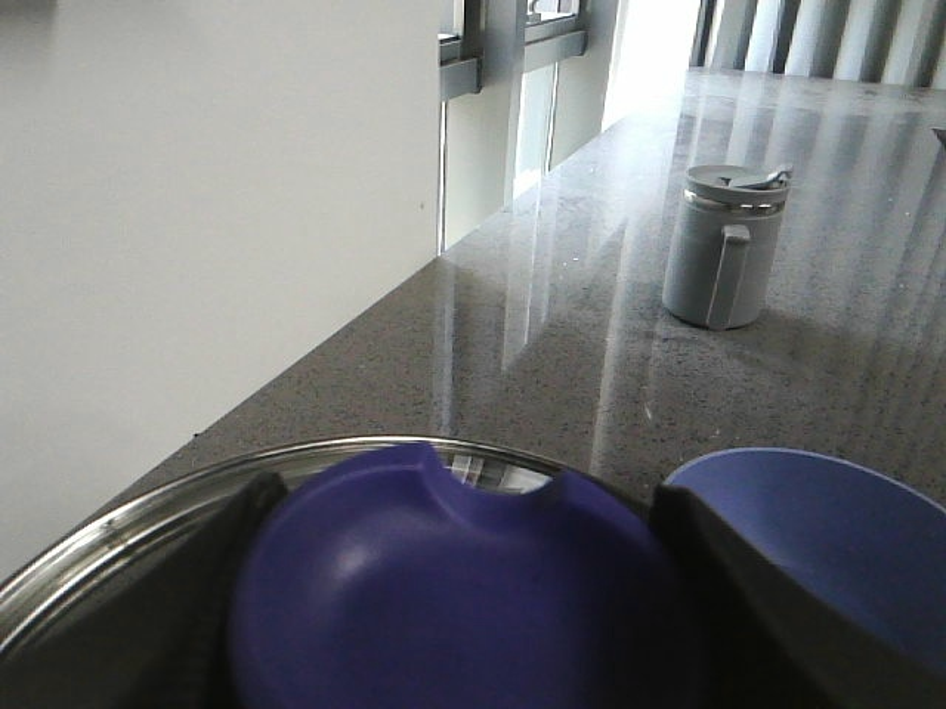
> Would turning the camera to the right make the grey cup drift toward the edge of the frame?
no
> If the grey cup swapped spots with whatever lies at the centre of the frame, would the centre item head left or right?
right
